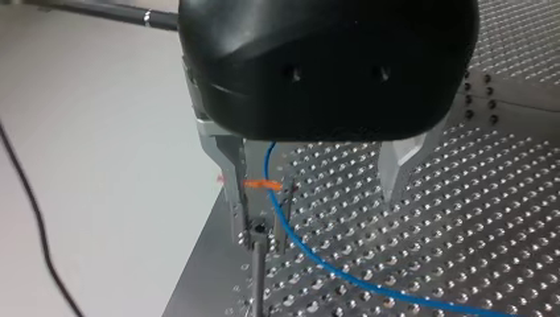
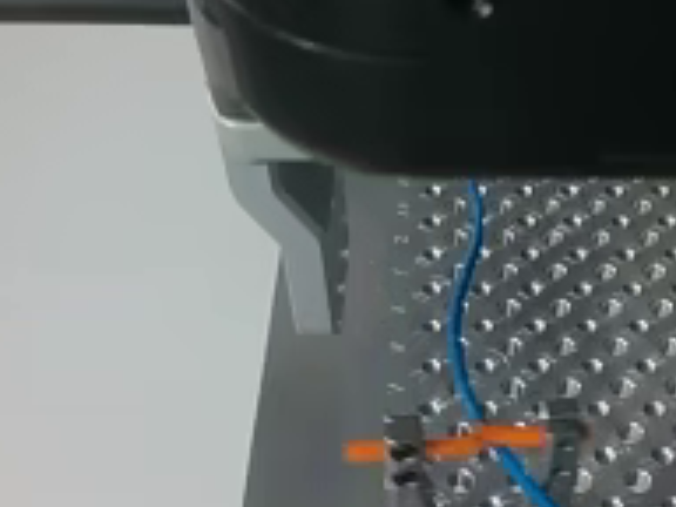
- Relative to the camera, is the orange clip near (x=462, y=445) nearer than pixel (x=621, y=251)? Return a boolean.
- true
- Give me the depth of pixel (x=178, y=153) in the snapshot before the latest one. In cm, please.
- Looks like 44.5 centimetres.
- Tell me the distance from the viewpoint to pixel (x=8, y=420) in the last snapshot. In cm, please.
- Pixel (x=8, y=420) in the last snapshot sits about 40.5 centimetres away.
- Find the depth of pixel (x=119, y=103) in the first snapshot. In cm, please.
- It's roughly 50.4 centimetres from the lens.
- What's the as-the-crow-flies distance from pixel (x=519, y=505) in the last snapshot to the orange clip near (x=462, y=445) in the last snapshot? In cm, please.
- 18.5 centimetres or so.
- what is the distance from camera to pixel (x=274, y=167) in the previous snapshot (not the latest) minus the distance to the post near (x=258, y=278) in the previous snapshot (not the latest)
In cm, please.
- by 16.6 centimetres
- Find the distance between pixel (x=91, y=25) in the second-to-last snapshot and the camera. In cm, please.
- Depth: 63.4 centimetres.
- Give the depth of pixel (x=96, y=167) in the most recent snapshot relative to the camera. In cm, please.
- That's 51.9 centimetres.
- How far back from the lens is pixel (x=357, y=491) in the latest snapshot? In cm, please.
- It's 35.8 centimetres away.
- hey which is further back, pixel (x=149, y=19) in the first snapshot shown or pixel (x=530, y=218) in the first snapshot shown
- Pixel (x=149, y=19) in the first snapshot shown sits farther back.
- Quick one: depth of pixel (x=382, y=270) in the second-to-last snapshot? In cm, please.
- It's roughly 35.1 centimetres from the lens.
